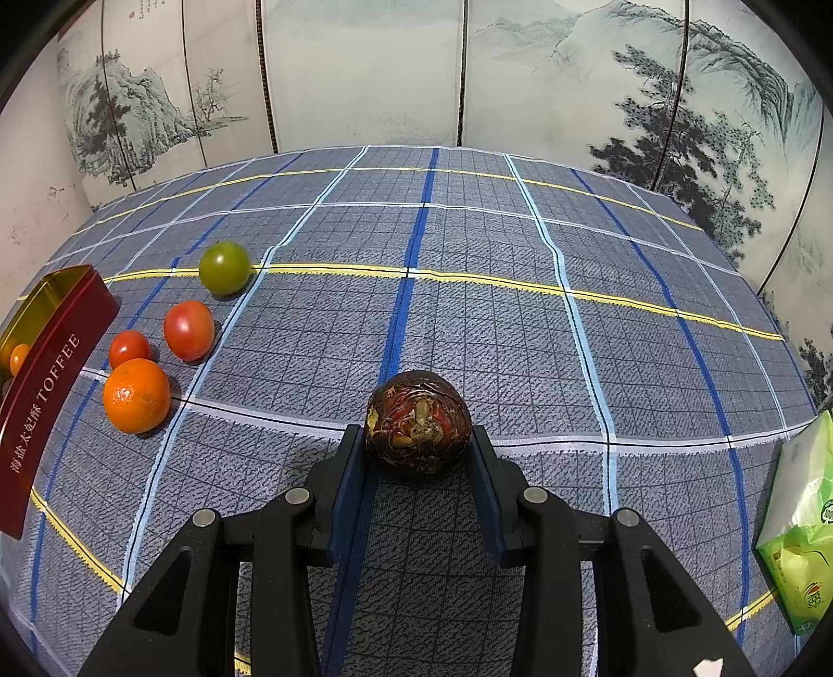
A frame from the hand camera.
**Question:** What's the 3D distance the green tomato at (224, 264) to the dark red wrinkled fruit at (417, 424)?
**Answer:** about 158 mm

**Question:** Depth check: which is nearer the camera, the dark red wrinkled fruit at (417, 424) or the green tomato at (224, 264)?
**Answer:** the dark red wrinkled fruit

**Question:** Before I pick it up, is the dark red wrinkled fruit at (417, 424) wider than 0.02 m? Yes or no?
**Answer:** yes

